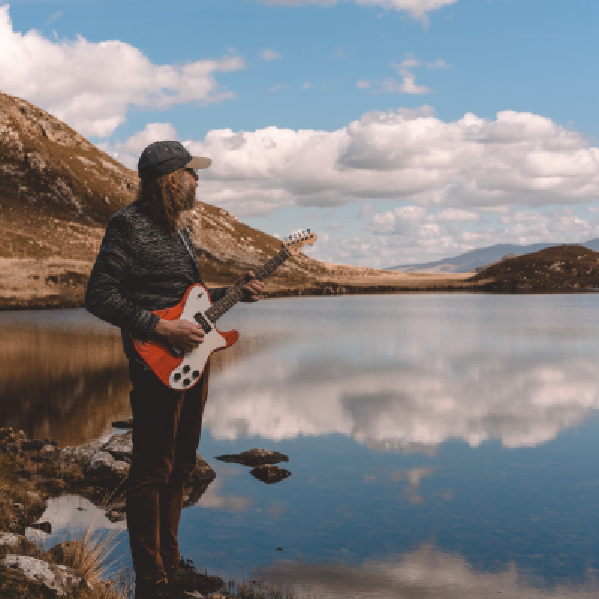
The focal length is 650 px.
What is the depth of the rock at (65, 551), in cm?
652.7
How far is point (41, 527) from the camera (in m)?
8.96
